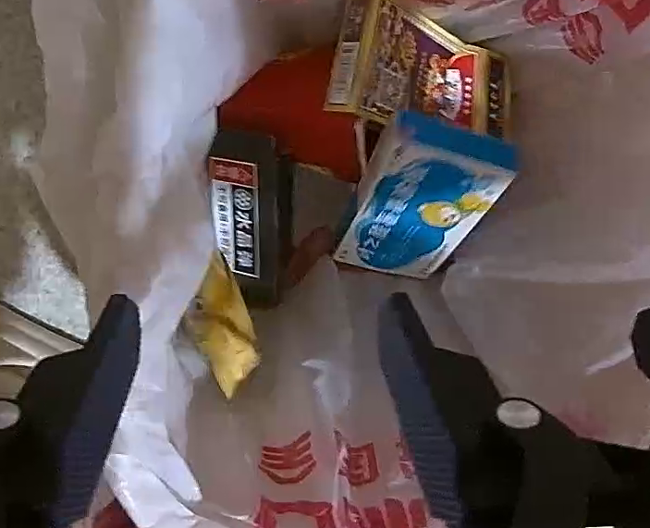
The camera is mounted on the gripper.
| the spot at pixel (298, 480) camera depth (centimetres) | 20.2 |
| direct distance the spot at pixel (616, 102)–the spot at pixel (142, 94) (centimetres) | 20.0 |
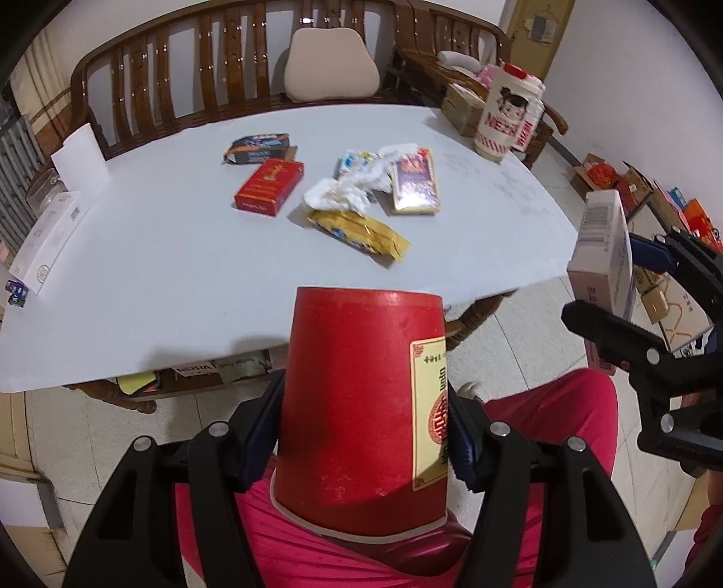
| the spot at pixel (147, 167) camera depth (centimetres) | 33.9 |
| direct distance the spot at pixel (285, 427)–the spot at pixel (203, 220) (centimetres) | 30.0 |
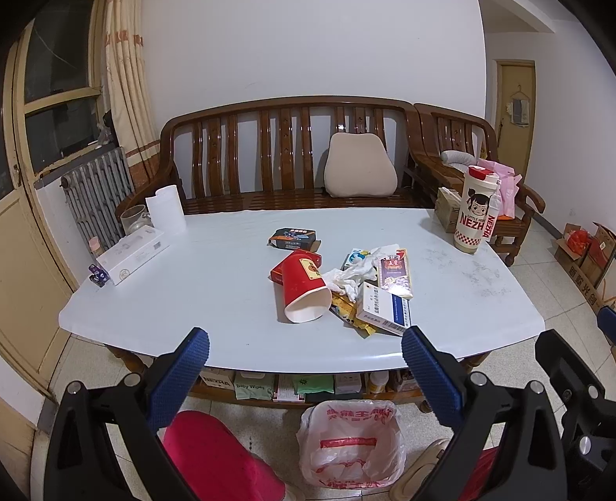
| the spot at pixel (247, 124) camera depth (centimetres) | 135.3 |
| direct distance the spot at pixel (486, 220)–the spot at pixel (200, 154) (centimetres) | 157.3 |
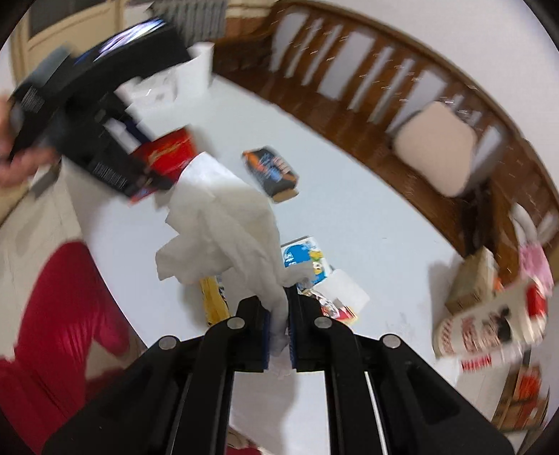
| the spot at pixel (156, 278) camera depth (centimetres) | 23.8 |
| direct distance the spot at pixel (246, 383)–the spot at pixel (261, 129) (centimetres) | 43.6 |
